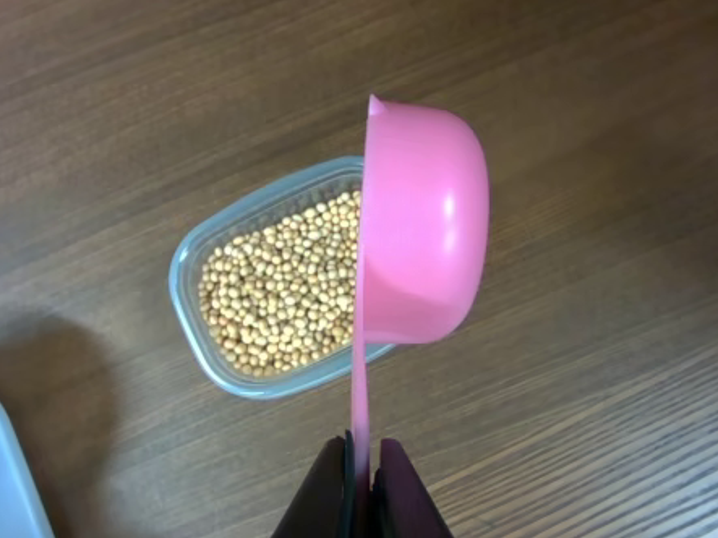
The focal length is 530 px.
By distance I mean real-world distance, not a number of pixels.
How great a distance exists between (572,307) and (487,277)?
6.5 centimetres

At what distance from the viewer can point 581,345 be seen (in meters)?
0.373

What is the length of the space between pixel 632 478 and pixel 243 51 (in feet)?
1.409

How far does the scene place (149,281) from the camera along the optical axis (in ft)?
1.293

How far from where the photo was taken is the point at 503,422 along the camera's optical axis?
36.8 cm

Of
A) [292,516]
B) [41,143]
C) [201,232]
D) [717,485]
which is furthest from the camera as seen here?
[41,143]

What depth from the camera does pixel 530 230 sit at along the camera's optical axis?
1.267 feet

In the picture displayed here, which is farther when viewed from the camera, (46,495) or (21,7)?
(21,7)

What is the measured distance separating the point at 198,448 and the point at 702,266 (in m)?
0.387

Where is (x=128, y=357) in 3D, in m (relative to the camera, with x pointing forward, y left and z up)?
(0.387, 0.169, -0.065)

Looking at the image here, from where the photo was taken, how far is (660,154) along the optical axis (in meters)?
0.390

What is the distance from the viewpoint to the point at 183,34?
0.422m

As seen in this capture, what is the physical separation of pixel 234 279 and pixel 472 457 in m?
0.205

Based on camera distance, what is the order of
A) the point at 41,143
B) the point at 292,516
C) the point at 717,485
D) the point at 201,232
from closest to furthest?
the point at 292,516
the point at 201,232
the point at 717,485
the point at 41,143

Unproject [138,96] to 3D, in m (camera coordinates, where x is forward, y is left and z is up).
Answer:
(0.416, 0.174, 0.137)

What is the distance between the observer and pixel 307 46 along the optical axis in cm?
41.6

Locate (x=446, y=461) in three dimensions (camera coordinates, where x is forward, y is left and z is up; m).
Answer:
(0.366, -0.061, -0.135)

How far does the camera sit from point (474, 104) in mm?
402

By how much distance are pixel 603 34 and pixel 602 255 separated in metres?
0.175

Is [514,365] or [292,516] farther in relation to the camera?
[514,365]

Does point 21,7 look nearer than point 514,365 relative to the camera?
No

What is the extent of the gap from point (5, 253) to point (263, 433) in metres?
0.242

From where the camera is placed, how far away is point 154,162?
0.408 m
